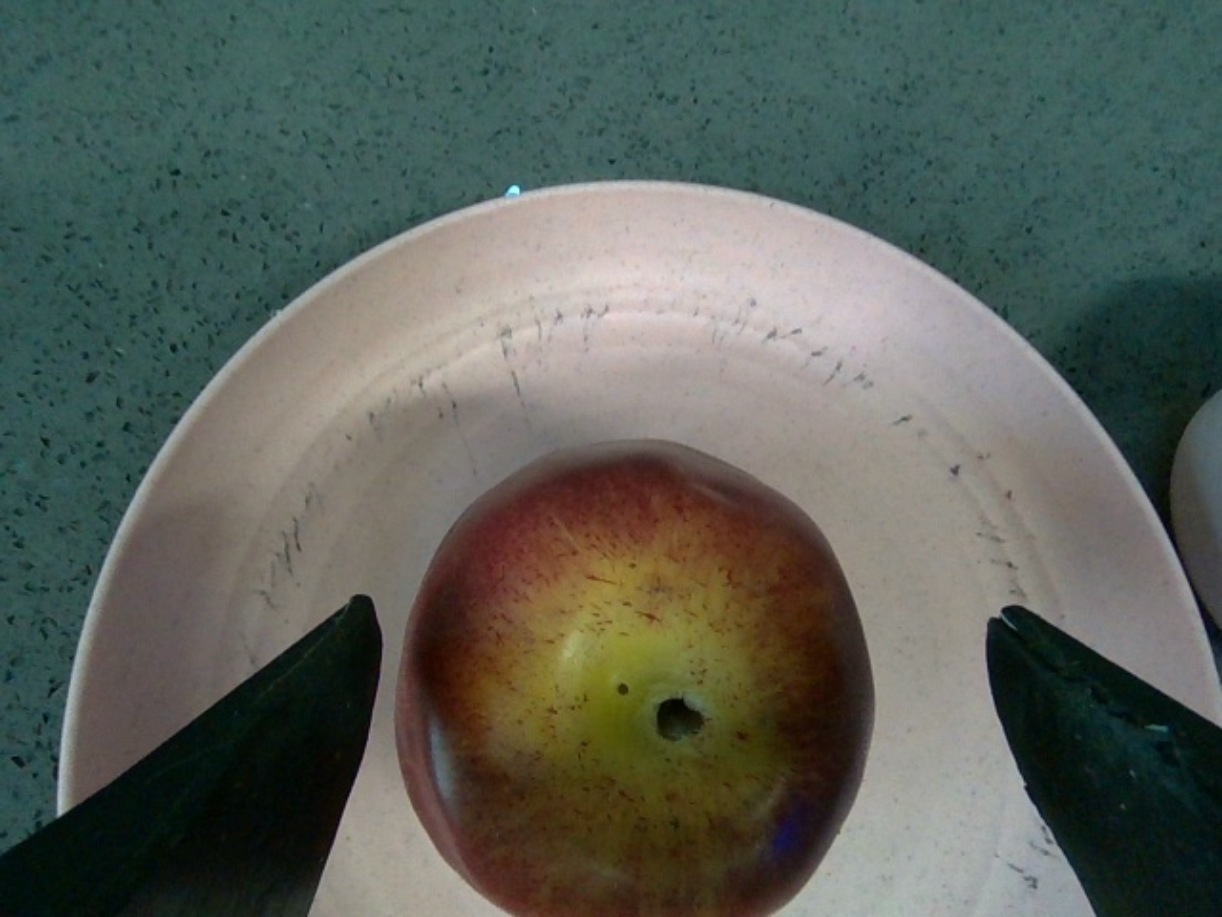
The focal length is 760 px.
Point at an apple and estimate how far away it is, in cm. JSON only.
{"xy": [634, 696], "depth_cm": 9.7}
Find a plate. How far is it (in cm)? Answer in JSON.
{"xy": [749, 329], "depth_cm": 19.7}
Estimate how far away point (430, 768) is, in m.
0.099
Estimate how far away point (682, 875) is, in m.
0.092
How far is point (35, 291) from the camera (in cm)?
18.1
